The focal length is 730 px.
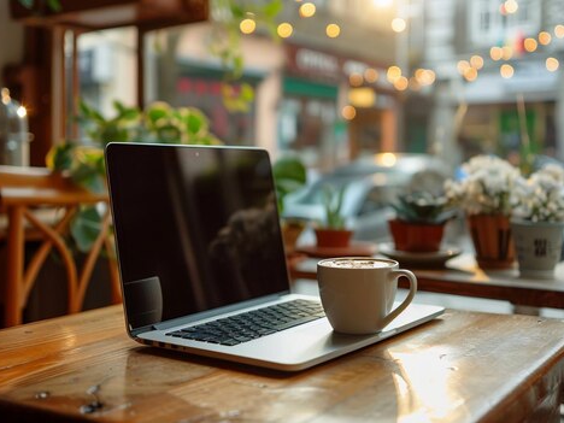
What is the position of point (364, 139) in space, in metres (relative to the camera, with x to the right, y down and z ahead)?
(1.77, -1.55, 15.54)

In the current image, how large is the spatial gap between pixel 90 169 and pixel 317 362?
4.94ft

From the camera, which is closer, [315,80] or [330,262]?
[330,262]

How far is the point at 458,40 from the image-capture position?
1609cm

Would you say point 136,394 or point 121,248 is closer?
point 136,394

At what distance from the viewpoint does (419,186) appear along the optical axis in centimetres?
756

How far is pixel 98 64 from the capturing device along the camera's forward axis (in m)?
8.15

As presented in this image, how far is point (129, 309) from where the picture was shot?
1.05 meters

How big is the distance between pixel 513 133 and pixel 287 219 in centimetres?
1572

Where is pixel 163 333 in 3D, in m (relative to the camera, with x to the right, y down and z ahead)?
(-0.17, 0.17, 1.05)

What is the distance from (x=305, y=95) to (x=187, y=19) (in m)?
10.00

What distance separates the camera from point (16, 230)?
195 centimetres

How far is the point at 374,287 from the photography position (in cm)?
101

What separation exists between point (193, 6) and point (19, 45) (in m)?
0.93

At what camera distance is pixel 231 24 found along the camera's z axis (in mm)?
3322

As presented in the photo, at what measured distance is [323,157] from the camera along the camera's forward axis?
13442mm

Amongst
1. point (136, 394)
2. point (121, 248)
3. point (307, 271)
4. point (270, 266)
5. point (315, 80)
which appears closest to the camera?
point (136, 394)

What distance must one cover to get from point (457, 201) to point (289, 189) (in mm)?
727

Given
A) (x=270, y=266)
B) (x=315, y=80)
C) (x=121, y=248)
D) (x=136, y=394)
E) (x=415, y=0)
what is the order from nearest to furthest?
(x=136, y=394) < (x=121, y=248) < (x=270, y=266) < (x=315, y=80) < (x=415, y=0)

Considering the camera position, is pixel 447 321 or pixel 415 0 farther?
pixel 415 0

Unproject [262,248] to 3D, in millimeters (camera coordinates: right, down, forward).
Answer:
(-36, 67, 1312)

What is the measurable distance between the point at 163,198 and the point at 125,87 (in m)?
7.54

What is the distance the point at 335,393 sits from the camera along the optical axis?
80 centimetres
